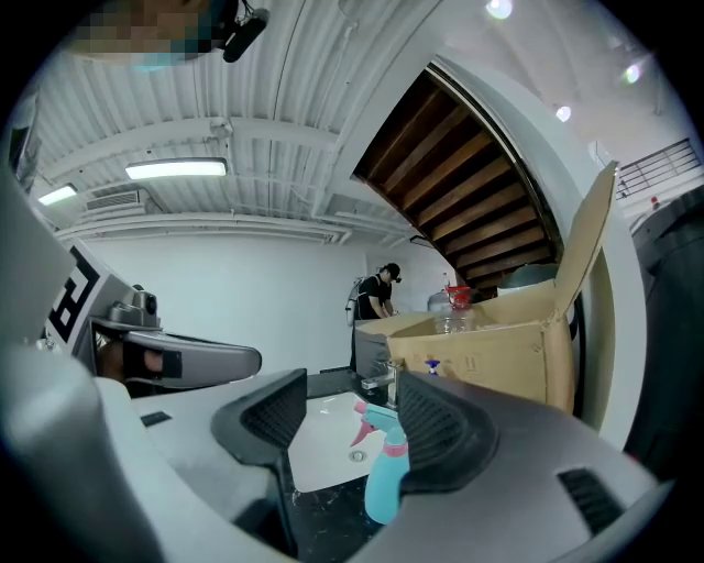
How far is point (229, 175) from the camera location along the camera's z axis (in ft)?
4.400

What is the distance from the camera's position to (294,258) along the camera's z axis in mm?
2553

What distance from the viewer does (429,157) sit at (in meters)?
1.296

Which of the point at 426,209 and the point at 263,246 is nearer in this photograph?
the point at 426,209

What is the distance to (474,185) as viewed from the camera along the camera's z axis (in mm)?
1294

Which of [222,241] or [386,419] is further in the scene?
[222,241]

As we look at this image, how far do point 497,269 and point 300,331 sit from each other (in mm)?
2979

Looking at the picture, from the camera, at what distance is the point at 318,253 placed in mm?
2766

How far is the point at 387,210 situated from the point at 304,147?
64.11 inches

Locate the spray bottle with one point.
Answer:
[385, 484]

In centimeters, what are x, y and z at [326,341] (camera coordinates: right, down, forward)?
(-42.4, 91.3, 247.8)

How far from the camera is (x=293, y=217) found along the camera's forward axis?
8.138 feet

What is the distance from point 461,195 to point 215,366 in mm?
2061

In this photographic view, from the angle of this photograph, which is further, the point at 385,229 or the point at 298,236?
the point at 385,229

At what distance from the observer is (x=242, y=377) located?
10.1 centimetres

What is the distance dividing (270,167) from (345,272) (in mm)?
1950

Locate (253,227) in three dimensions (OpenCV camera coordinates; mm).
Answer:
(-1409, -785, 2077)

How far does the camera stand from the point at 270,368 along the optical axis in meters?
2.036
